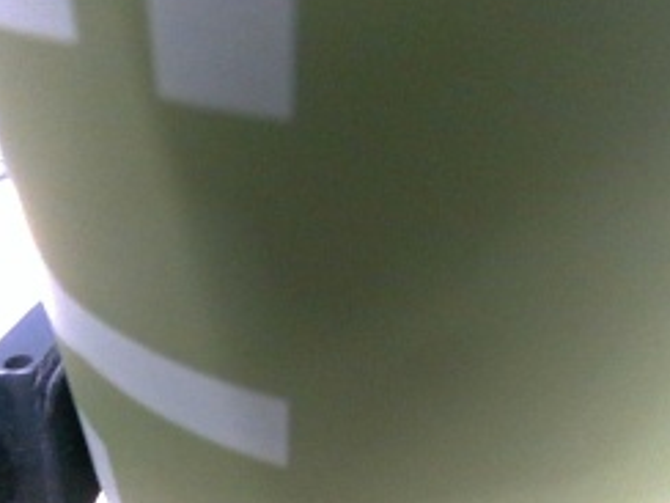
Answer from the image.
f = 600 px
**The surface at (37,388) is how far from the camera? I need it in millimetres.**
About 68 mm from the camera.

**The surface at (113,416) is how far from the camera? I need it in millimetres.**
About 59 mm from the camera.

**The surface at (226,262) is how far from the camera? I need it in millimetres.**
About 42 mm from the camera.

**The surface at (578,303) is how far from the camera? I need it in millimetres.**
About 41 mm from the camera.

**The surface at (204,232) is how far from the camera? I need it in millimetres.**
About 41 mm from the camera.

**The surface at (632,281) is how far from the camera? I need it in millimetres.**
About 41 mm from the camera.

